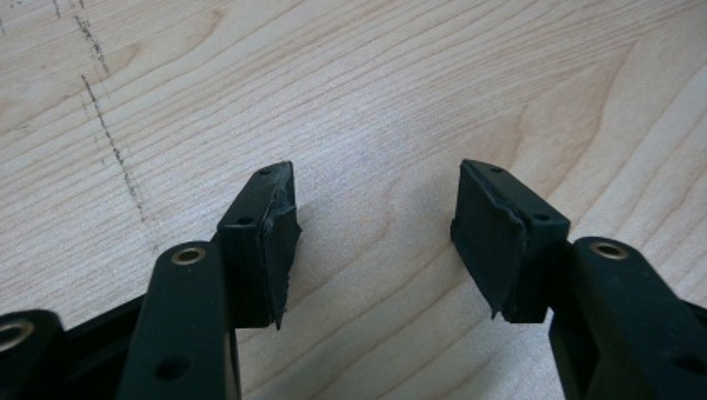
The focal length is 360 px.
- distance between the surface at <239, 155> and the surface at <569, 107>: 113 millimeters
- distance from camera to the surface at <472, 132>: 120 millimeters
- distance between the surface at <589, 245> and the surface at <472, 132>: 61 millimeters
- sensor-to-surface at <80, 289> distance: 100 millimeters
